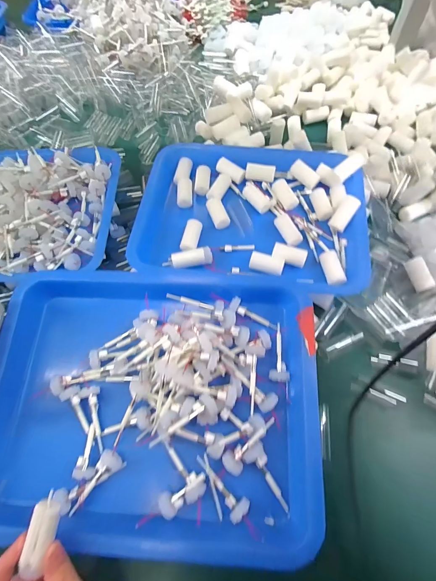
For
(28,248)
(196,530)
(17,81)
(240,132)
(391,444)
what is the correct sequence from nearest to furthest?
(196,530) → (391,444) → (28,248) → (240,132) → (17,81)

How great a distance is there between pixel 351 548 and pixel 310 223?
347 mm

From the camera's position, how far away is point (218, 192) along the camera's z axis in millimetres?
419

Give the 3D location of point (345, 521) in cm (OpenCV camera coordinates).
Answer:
(11.7, 21.2, 26.3)

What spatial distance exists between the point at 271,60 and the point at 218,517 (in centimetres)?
72.2

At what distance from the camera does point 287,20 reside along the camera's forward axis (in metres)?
0.621

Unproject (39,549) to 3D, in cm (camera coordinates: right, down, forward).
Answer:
(-13.7, 19.8, 21.6)

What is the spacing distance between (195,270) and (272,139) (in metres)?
0.279

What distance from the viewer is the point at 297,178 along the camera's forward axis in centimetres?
43.3

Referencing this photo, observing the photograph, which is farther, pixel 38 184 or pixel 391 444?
pixel 38 184

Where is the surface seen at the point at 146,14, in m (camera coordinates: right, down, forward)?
(-0.133, -0.510, 0.591)

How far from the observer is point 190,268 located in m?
0.369

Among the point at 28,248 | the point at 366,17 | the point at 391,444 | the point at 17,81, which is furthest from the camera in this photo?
the point at 366,17

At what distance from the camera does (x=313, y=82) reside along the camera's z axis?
0.538 metres

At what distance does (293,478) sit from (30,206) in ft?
1.411

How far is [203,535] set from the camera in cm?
25.5

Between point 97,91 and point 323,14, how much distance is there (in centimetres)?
47.2

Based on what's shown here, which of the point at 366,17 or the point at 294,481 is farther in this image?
the point at 366,17

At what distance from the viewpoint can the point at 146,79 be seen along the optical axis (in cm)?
55.9

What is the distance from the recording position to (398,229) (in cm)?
41.1

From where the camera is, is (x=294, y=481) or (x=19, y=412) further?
(x=19, y=412)

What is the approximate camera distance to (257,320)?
334mm

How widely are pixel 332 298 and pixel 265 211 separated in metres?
0.145
